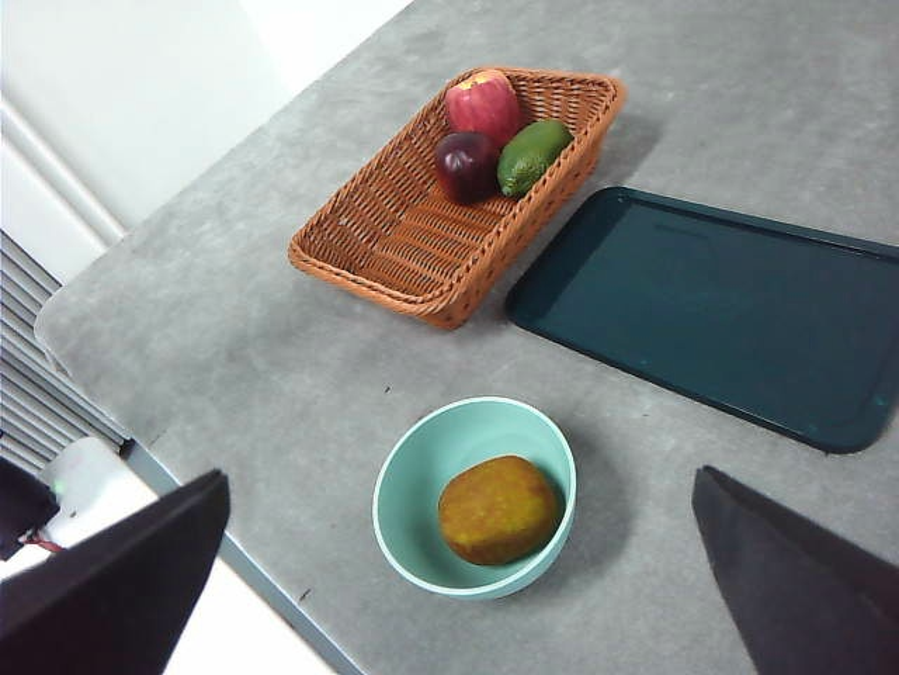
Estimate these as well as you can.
The flat dark green tray at pixel [717, 311] is placed, relative to the yellow-brown fruit, to the right in this shot.
In image terms, the vertical direction the bowl at pixel [409, 540] must move to reach the flat dark green tray at pixel [717, 311] is up.
from the camera's view, the flat dark green tray at pixel [717, 311] is, relative to the bowl at pixel [409, 540], on the right.
best vertical move in the frame to get away from the yellow-brown fruit: up
